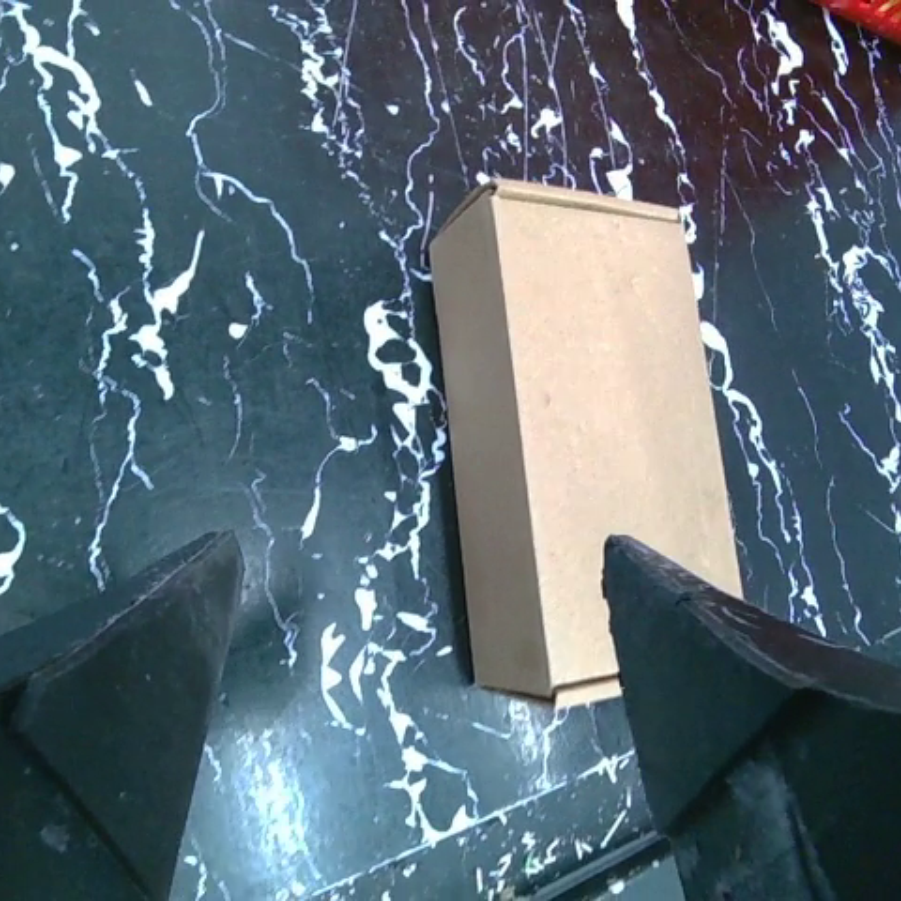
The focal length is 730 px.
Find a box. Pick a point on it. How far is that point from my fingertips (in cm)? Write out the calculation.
Where the fingertips would meet: at (417, 552), depth: about 14.9 cm
Box: at (571, 351), depth: about 26.2 cm
Forward = object depth - fingertip depth = 26.2 - 14.9 = 11.3 cm
Right of the fingertips: about 5.4 cm
Down from the fingertips: about -5.7 cm
Total distance = sqrt(forward^2 + right^2 + down^2) = sqrt(11.3^2 + 5.4^2 + (-5.7)^2) = 13.8 cm
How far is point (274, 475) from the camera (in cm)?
26.2
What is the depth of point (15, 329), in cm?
23.6
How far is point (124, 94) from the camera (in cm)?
26.5
